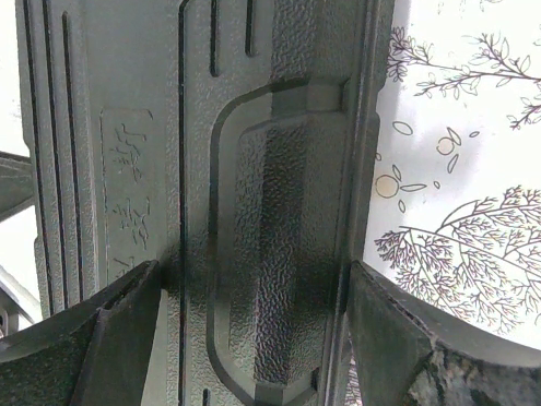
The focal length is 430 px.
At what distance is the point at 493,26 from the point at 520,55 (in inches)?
0.50

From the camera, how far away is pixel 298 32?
10.6 centimetres

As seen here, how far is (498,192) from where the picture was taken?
5.77 inches

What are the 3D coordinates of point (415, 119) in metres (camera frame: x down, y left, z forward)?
(-0.030, -0.052, 0.157)

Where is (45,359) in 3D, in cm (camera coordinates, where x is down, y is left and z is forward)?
(2.5, 3.6, 6.6)

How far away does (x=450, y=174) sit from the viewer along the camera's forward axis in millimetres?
154

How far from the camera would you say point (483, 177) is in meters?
0.148

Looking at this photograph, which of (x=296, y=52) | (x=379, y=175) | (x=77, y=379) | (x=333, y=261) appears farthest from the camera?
(x=379, y=175)

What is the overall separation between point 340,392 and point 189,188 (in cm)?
9.1

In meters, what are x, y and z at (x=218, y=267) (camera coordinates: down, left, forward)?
(0.020, 0.016, 0.130)

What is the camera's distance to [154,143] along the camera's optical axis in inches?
5.41

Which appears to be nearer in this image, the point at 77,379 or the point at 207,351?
the point at 77,379

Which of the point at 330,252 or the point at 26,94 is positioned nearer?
the point at 330,252

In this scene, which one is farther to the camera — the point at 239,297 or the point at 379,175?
the point at 379,175

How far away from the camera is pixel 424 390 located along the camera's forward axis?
3.07 inches

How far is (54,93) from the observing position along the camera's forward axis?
6.42 inches

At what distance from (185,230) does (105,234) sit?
0.043 meters

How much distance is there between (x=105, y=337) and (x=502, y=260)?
0.130 metres

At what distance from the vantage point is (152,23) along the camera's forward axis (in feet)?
0.424

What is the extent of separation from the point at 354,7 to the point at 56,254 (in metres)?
0.154

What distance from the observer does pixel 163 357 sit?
0.501 ft

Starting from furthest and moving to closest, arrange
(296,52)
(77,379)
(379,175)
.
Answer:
(379,175)
(296,52)
(77,379)
